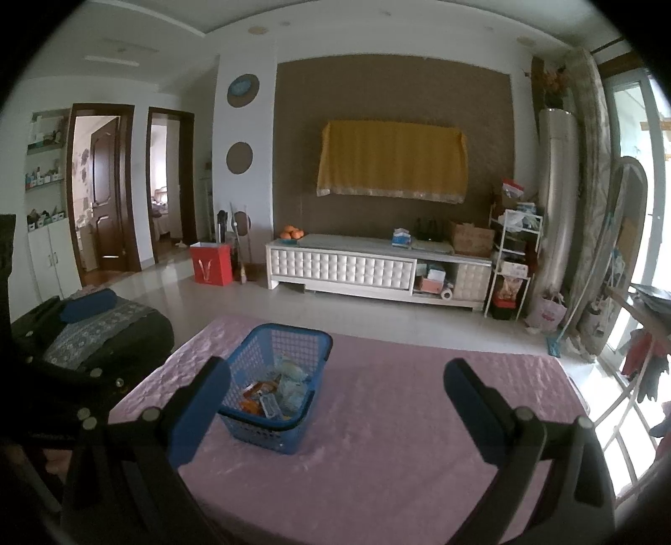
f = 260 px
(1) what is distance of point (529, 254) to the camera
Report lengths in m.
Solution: approximately 1.40 m
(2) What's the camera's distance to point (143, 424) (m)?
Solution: approximately 0.06 m
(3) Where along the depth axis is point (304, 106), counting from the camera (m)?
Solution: approximately 1.72 m
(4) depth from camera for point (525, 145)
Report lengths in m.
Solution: approximately 1.39 m
